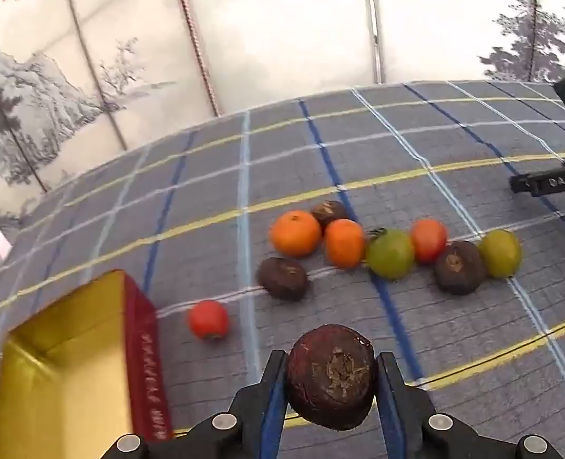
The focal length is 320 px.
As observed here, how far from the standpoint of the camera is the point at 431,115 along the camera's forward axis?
0.45 m

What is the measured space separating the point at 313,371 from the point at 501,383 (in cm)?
14.7

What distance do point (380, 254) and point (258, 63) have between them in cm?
81.7

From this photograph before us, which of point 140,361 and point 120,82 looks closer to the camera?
point 140,361

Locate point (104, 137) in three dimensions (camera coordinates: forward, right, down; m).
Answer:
(1.124, -0.718, -0.386)

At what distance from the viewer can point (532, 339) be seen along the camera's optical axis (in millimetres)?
164

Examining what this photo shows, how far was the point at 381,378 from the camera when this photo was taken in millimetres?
92

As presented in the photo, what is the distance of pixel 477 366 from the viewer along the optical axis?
0.16m

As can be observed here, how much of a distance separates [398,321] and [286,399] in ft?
0.45

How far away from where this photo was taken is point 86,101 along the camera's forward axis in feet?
3.35

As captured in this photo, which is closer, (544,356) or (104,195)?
(544,356)

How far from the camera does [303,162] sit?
400 millimetres

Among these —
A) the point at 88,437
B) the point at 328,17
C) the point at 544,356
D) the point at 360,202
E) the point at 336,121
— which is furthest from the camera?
the point at 328,17

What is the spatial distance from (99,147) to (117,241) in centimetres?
101.3

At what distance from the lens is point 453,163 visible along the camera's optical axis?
0.34m

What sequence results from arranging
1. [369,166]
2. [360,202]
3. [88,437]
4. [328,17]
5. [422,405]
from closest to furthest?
[422,405] → [88,437] → [360,202] → [369,166] → [328,17]

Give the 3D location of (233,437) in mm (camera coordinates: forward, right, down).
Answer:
(67, -14, 50)

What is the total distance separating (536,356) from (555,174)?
16.3cm

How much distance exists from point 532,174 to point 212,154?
42.6 centimetres

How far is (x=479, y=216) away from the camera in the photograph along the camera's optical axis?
0.866 feet

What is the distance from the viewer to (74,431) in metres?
0.19

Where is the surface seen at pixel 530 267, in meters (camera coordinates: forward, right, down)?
(0.206, 0.200, 0.025)

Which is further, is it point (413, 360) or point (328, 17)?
point (328, 17)
